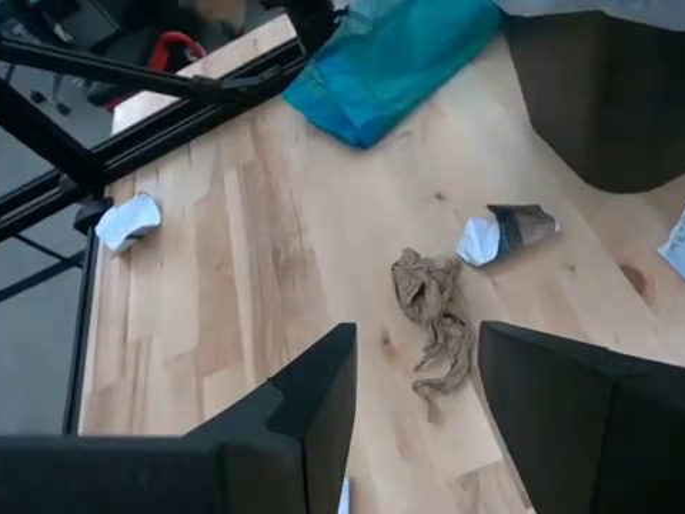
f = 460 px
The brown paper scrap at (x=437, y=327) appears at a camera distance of 34 cm.
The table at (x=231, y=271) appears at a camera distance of 48 cm.
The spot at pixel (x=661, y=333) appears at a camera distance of 29 cm.
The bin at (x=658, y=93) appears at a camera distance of 26 cm.
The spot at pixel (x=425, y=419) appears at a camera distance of 33 cm.
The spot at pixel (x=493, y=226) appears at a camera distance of 37 cm.
